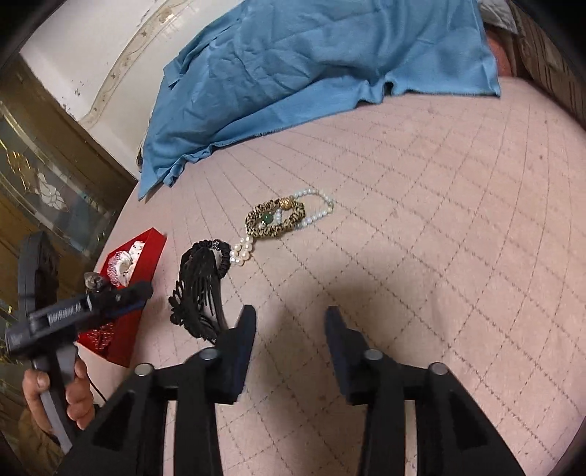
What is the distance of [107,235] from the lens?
93.7 centimetres

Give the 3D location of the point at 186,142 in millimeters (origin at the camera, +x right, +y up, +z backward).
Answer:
(-275, 298, -509)

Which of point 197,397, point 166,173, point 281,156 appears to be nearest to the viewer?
point 197,397

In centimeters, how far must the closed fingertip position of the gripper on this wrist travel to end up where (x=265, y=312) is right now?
6.7

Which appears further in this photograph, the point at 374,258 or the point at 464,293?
the point at 374,258

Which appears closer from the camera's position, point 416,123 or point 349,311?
point 349,311

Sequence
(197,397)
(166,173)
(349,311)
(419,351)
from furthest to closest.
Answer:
1. (166,173)
2. (349,311)
3. (419,351)
4. (197,397)

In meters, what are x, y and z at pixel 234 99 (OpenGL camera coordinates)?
(-0.115, 0.328, -0.389)

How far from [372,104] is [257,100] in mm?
235

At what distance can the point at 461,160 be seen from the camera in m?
0.17

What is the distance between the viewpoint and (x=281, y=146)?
13.19 inches

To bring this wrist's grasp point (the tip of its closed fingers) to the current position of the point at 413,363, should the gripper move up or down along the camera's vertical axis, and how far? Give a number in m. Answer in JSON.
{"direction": "down", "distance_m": 0.034}

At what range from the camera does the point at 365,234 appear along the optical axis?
186mm

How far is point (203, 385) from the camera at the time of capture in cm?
6.0

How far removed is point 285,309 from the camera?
184 millimetres

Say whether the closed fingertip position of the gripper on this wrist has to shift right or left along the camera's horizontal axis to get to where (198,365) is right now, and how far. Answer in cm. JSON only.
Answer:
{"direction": "left", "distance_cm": 3.4}

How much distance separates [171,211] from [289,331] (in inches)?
15.07

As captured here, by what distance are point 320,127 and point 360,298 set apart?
0.913ft

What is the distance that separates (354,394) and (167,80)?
962 millimetres

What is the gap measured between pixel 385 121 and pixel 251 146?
0.25 metres

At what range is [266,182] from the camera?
0.30m

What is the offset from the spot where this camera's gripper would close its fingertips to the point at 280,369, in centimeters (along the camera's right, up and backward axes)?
(-0.7, -5.2, -2.7)

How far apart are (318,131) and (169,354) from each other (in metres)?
0.37

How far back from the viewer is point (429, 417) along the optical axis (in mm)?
48

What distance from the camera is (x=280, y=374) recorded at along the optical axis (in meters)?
0.15

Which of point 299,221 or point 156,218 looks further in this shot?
point 156,218

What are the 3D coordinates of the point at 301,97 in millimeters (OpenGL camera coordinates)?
(25, 299, -357)
